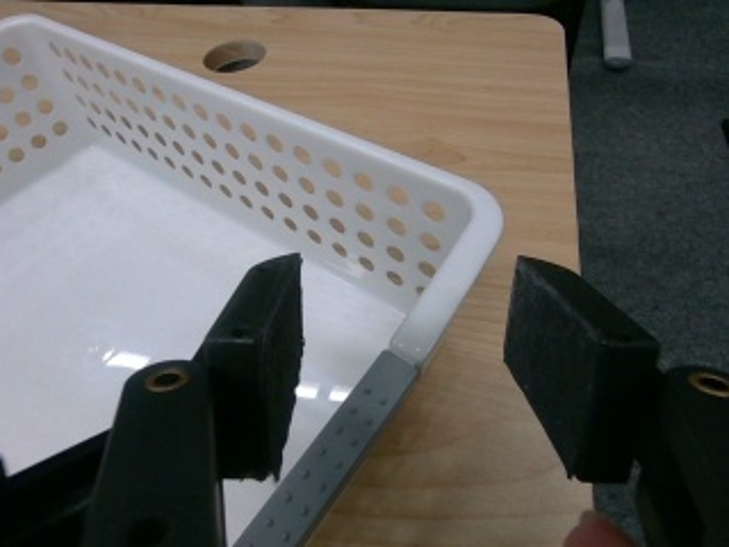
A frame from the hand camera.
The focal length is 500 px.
**Pixel (199, 172) is less than 7 in from camera, true? Yes or no?**
No.

**I need the actual distance from pixel (228, 96) to pixel (199, 172), not the on-screen one. Give it in inches.**
They're about 2.6 in apart.

**In terms of depth, which comes first from the camera: pixel (33, 411) or pixel (620, 23)?**
Pixel (33, 411) is closer to the camera.

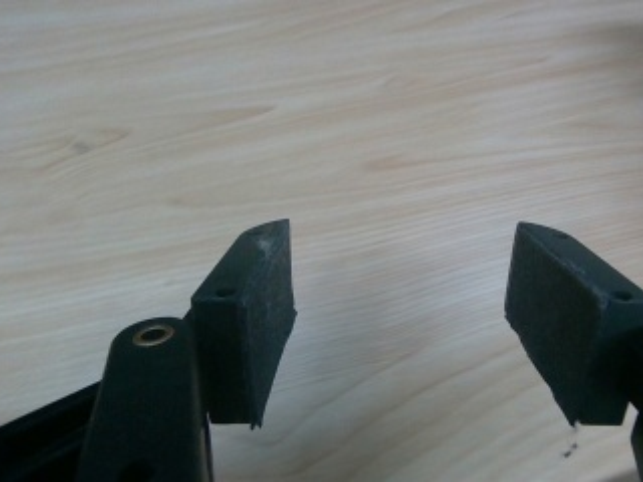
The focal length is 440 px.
**Pixel (169, 81) is less than 17 in from camera, true? Yes or no?**
Yes.

**I need the actual distance from pixel (559, 358) to pixel (288, 147), not the on-screen one. Give it in inches.**
They're about 6.5 in apart.

**In terms of depth, which comes first from the camera: pixel (607, 410) or pixel (410, 103)?**
Pixel (607, 410) is closer to the camera.

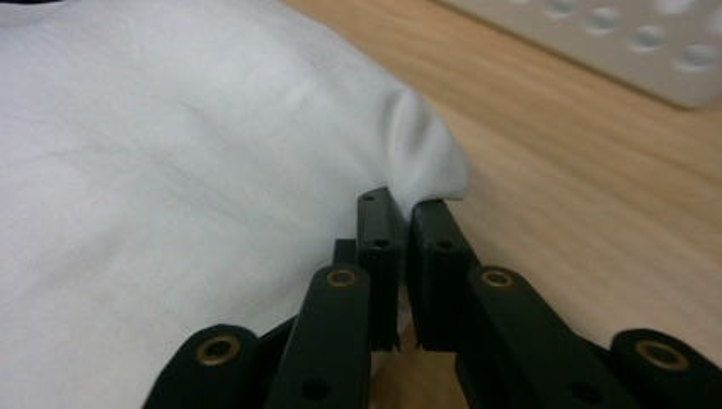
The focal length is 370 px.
**Pixel (452, 113) is less than 3 in from camera, true? Yes or no?**
No.

**I need the actual distance from pixel (452, 113) to pixel (234, 363), not the on-screen one. Give it in inches.**
They're about 4.8 in apart.

**In terms of depth, which comes first from the camera: pixel (702, 109) or pixel (58, 67)?**
Pixel (702, 109) is closer to the camera.

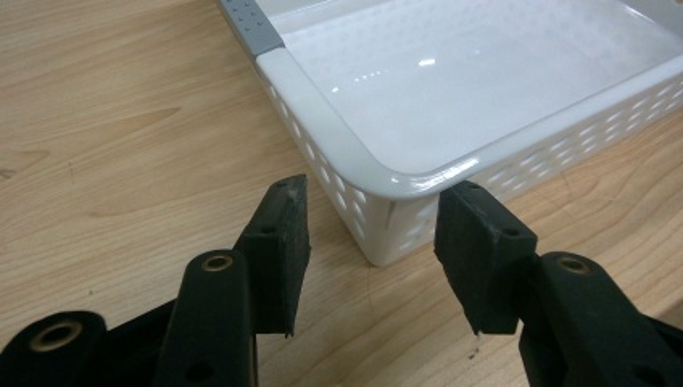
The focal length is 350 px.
**Pixel (455, 115) is less than 10 in from camera, true? Yes or no?**
Yes.

**I need the actual distance from pixel (235, 191) to pixel (132, 31), not the on-screen one. Give it in inches.**
They're about 6.2 in apart.

**In terms of depth, which comes first from the camera: pixel (235, 191) or pixel (131, 79)?**
Pixel (235, 191) is closer to the camera.

